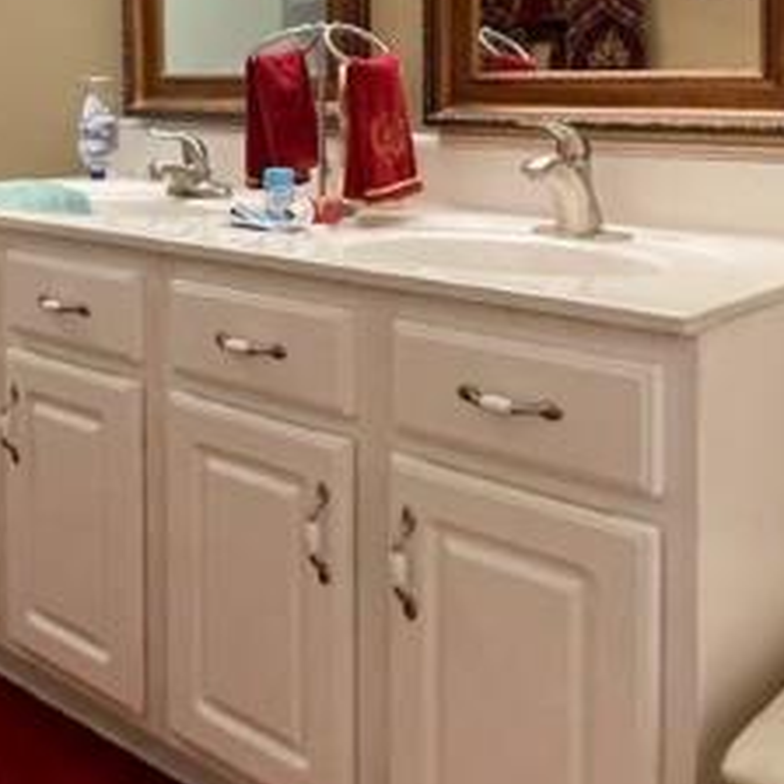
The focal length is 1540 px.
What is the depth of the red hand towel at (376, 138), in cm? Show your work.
Endpoints: (379, 51), (381, 204)
Actual size ≈ 23.1 cm
Apparent size = sqrt((381 - 379)^2 + (204 - 51)^2) = 153 px
Depth = focal length * actual size / apparent size = 1540 * 23.1 / 153 = 232.5 cm
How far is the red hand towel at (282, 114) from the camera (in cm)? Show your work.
Endpoints: (296, 42), (296, 179)
Actual size ≈ 22.2 cm
Apparent size = 179 - 42 = 137 px
Depth = focal length * actual size / apparent size = 1540 * 22.2 / 137 = 249.5 cm
